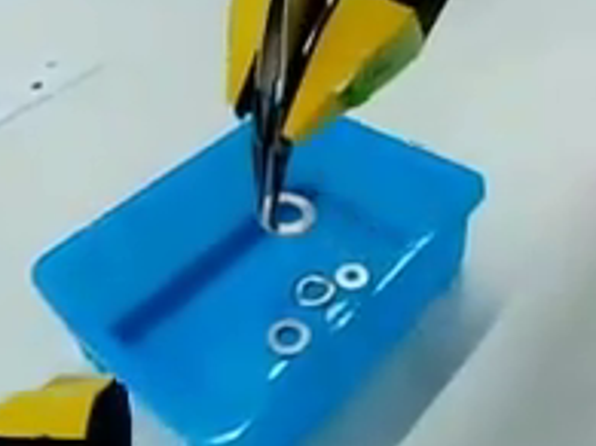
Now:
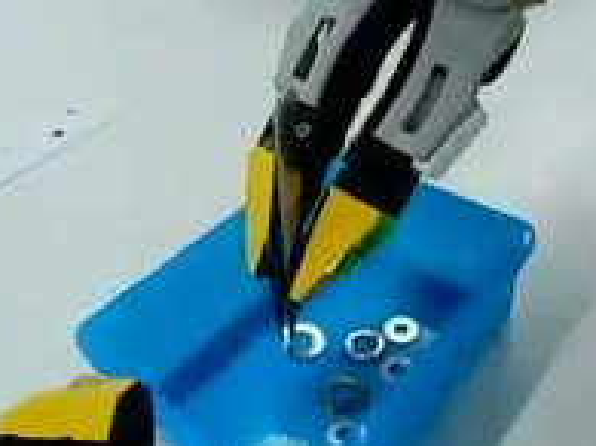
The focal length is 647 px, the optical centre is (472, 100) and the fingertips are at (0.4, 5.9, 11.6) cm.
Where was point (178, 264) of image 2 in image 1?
[137, 202]
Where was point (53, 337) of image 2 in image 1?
[17, 277]
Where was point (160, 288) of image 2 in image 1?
[123, 225]
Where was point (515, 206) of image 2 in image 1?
[468, 158]
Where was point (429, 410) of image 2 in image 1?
[372, 356]
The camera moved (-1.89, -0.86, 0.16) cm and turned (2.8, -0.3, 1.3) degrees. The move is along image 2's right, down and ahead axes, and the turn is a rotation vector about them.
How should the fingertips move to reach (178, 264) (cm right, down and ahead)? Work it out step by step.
Same point in image 1: (137, 202)
Lens distortion: too large to triangulate
Depth ≈ 24.7 cm
Right of the camera ≈ -12.4 cm
Down from the camera ≈ 6.9 cm
From the fingertips = (right, down, depth) − fingertips = (-12.4, 6.9, 24.7) − (0.4, 5.9, 11.6) = (-12.8, 1.0, 13.1) cm
Is that point where the fingertips would close? no
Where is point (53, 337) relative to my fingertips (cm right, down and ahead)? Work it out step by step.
Same point in image 1: (17, 277)
Lens distortion: too large to triangulate
Depth ≈ 25.6 cm
Right of the camera ≈ -20.8 cm
Down from the camera ≈ 11.8 cm
From the fingertips = (right, down, depth) − fingertips = (-20.8, 11.8, 25.6) − (0.4, 5.9, 11.6) = (-21.2, 5.9, 14.0) cm
Is that point where the fingertips would close? no
